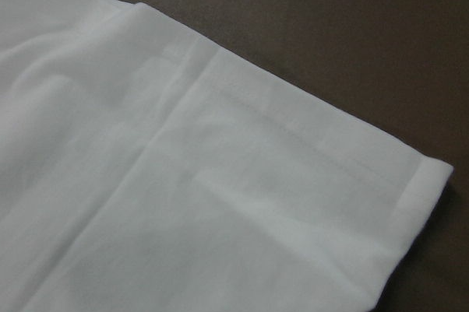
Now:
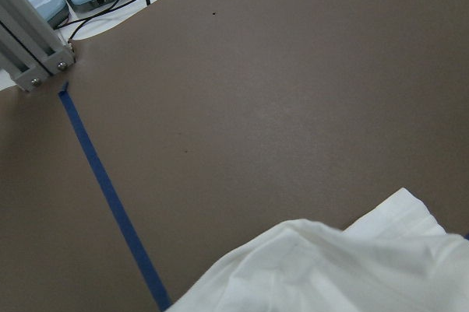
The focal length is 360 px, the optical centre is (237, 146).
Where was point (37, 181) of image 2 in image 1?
out of view
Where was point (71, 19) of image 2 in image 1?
out of view
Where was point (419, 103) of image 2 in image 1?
out of view
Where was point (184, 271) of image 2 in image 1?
out of view
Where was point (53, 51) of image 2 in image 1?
out of view
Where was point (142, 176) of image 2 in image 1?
out of view
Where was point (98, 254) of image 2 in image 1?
out of view
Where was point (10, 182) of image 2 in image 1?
out of view
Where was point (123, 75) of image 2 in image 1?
out of view
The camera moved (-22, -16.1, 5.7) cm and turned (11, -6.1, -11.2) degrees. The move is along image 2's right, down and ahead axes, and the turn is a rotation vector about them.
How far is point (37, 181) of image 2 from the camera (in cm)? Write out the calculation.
Same point in image 1: out of view, so can't triangulate
Estimated depth ~ 33.7 cm
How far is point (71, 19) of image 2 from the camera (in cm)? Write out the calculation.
Same point in image 1: out of view, so can't triangulate
Estimated depth ~ 65.0 cm
